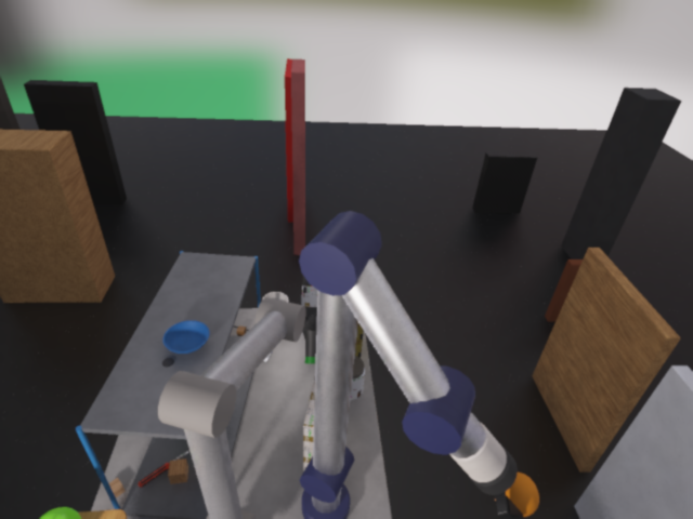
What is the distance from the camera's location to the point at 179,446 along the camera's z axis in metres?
1.065

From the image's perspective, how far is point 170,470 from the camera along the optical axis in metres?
0.981

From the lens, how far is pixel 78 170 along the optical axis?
2464mm

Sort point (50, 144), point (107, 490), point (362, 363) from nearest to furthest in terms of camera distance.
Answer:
point (107, 490) < point (362, 363) < point (50, 144)

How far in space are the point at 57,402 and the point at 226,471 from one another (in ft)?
6.306

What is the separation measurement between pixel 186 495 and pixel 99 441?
1.324 meters

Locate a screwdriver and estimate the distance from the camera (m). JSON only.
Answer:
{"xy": [158, 471], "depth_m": 0.999}

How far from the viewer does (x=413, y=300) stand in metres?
2.911

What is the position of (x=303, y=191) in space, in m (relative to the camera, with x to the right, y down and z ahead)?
(-0.273, -0.432, 2.946)

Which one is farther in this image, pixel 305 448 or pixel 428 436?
pixel 305 448

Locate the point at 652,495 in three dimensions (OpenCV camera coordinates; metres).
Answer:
(0.977, 0.756, 1.474)

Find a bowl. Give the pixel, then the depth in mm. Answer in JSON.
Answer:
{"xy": [186, 336], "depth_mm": 942}

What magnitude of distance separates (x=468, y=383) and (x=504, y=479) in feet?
0.487

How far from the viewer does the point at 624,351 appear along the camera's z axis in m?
1.746

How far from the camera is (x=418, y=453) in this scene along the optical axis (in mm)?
2060

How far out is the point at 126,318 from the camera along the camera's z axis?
104.13 inches

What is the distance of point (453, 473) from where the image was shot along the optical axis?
1.995 meters

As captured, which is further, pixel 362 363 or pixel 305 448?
pixel 362 363

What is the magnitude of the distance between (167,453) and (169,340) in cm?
31.2
